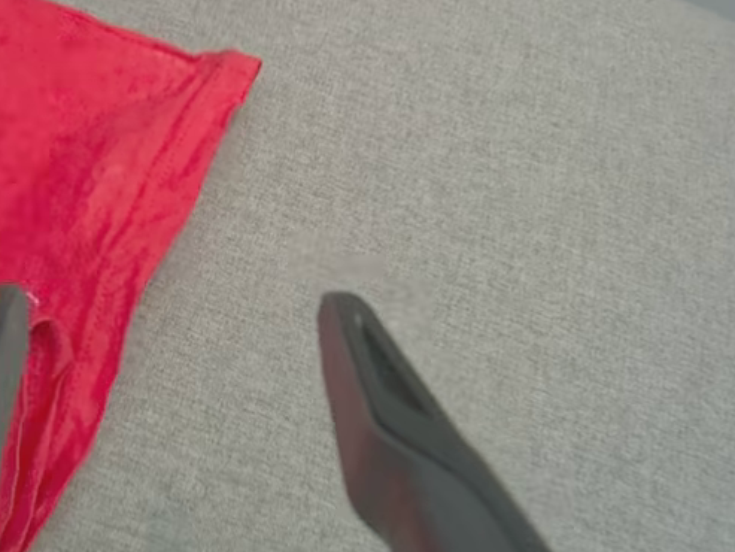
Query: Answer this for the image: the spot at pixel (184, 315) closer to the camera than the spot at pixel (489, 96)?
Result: Yes.
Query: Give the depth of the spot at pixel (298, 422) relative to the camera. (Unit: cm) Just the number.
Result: 23.8
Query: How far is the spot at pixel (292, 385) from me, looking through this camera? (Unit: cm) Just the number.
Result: 24.1
